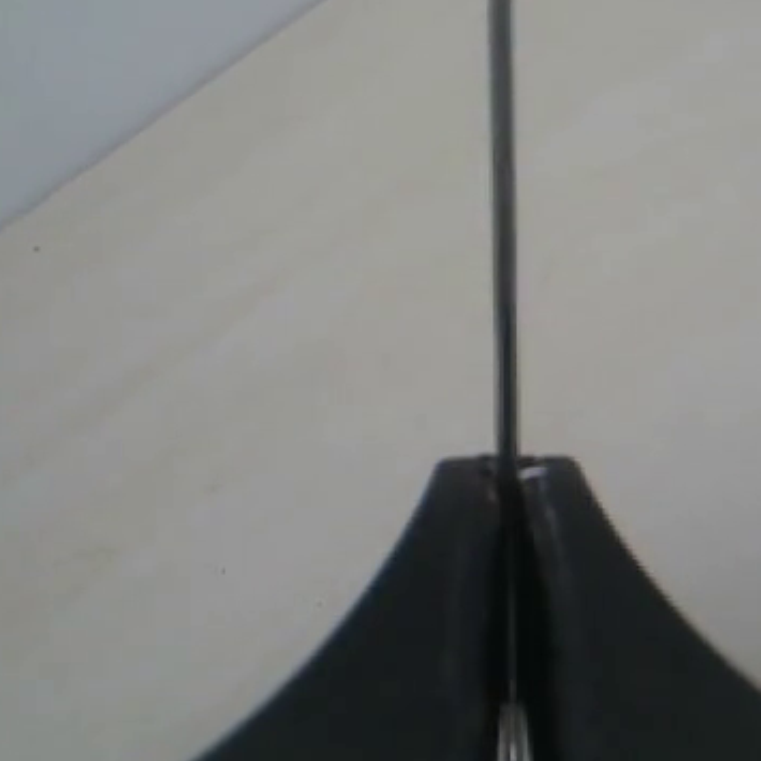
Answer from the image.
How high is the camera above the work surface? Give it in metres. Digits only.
0.257
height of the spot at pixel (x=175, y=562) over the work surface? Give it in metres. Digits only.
0.000
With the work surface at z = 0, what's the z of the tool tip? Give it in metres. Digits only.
0.145
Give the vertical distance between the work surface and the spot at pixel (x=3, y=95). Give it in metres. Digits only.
0.043
